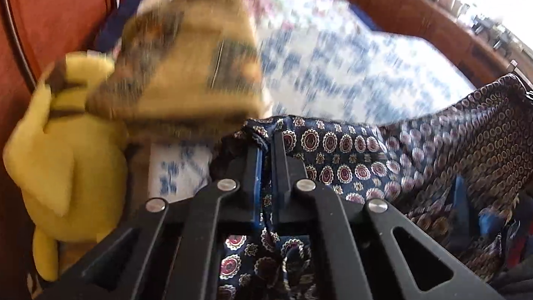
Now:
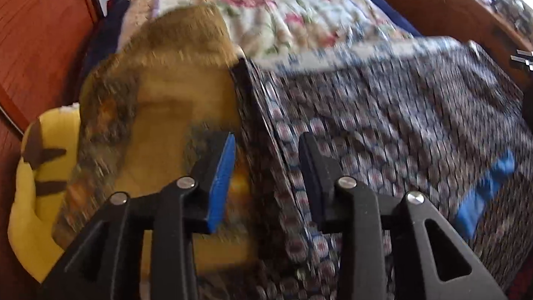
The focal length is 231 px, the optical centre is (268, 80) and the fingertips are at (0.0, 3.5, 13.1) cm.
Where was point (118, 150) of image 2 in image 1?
[161, 50]
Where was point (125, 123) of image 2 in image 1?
[169, 35]
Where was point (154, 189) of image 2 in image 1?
[190, 67]
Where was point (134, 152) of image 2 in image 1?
[175, 49]
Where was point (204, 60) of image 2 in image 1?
[230, 8]
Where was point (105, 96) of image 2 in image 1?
[153, 23]
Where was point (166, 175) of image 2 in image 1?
[200, 60]
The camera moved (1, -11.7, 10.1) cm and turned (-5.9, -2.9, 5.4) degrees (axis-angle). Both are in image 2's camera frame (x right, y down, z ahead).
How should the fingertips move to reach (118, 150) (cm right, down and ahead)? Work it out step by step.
In image 1: (161, 50)
Lens distortion: too large to triangulate
Depth ≈ 16.3 cm
Right of the camera ≈ -13.0 cm
Down from the camera ≈ 6.1 cm
Offset = (right, down, depth) − fingertips = (-13.0, 6.1, 16.3) − (0.0, 3.5, 13.1) = (-13.0, 2.6, 3.2) cm
If I closed now, would that point be between the fingertips? no
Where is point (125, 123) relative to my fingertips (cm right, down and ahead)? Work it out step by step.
In image 1: (169, 35)
Lens distortion: too large to triangulate
Depth ≈ 18.1 cm
Right of the camera ≈ -13.2 cm
Down from the camera ≈ 4.0 cm
Offset = (right, down, depth) − fingertips = (-13.2, 4.0, 18.1) − (0.0, 3.5, 13.1) = (-13.2, 0.5, 5.0) cm
If I closed now, would that point be between the fingertips? no
